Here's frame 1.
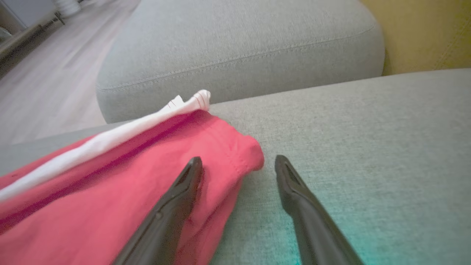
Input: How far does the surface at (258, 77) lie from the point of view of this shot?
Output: It's roughly 299 mm from the lens.
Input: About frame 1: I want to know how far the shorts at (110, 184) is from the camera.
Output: Roughly 125 mm from the viewpoint.
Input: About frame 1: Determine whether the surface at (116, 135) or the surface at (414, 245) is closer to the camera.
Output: The closer one is the surface at (414, 245).
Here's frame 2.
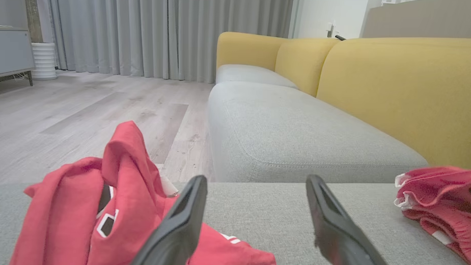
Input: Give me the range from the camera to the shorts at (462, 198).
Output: That's 238 mm.
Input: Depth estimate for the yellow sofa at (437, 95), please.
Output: 699 mm, roughly.
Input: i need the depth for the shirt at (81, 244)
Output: Looks like 168 mm.
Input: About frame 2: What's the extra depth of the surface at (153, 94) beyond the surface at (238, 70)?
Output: 363 mm more distance.
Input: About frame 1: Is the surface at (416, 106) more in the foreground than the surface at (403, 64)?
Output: Yes
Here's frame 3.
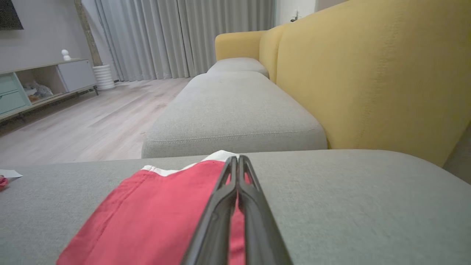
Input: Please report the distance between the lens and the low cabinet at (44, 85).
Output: 1995 mm, roughly.
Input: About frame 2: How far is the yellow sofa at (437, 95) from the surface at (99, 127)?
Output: approx 1683 mm
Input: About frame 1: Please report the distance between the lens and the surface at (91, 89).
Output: Roughly 986 mm.
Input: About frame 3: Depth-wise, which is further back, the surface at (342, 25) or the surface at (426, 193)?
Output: That would be the surface at (342, 25).
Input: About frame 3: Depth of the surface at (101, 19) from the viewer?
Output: The camera is 2893 mm from the surface at (101, 19).
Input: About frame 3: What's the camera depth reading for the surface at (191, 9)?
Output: 2881 mm.
